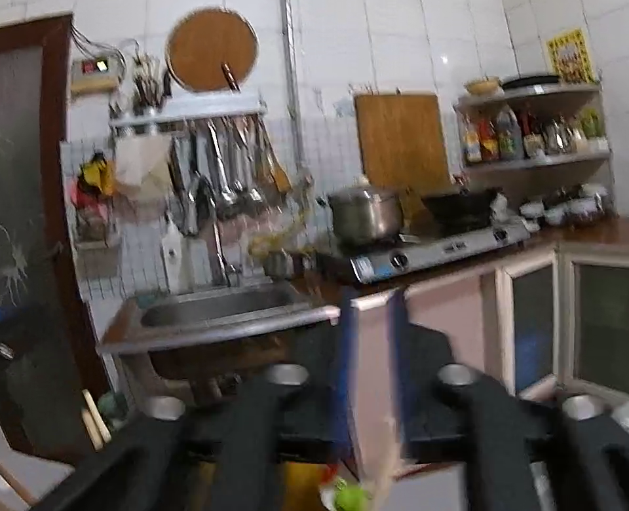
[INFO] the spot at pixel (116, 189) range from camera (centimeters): 125.3
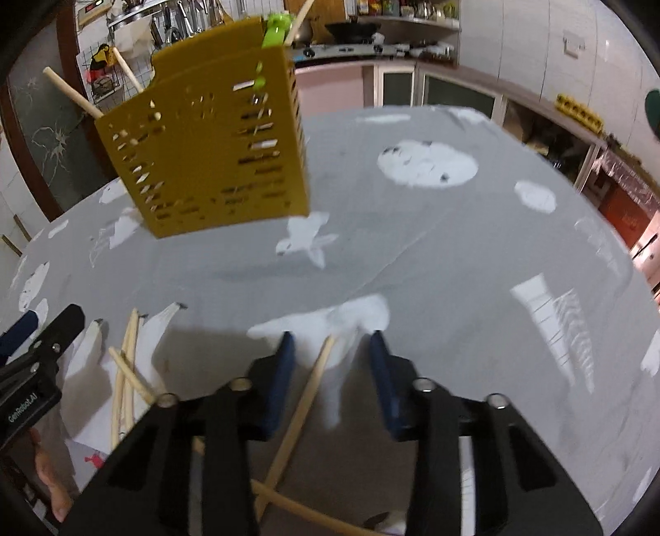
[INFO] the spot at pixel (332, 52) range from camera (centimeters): 84.8
